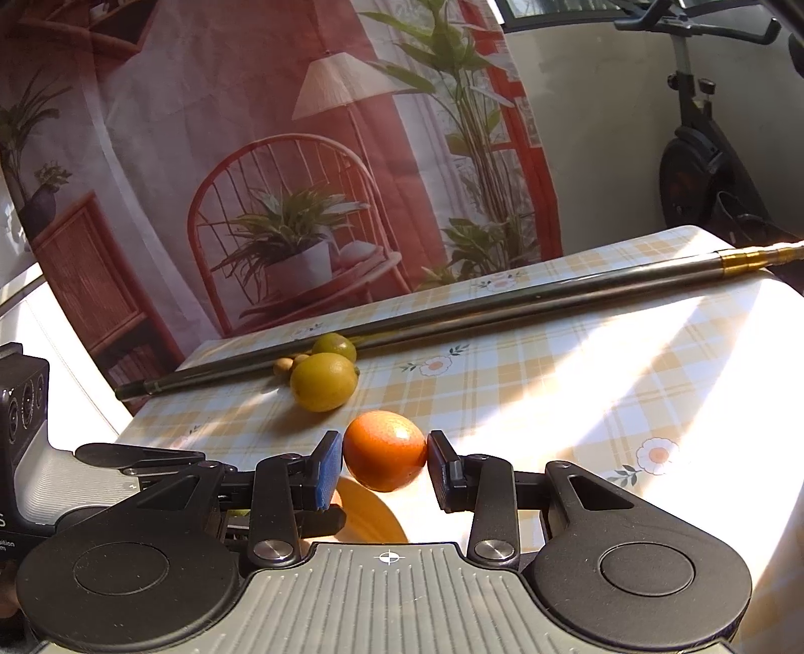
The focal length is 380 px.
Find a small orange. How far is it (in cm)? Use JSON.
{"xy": [383, 445], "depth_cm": 12.9}
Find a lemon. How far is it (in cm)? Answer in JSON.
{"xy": [325, 380], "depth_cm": 32.9}
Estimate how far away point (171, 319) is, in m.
0.70
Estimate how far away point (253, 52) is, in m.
0.54
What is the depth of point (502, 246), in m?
0.91
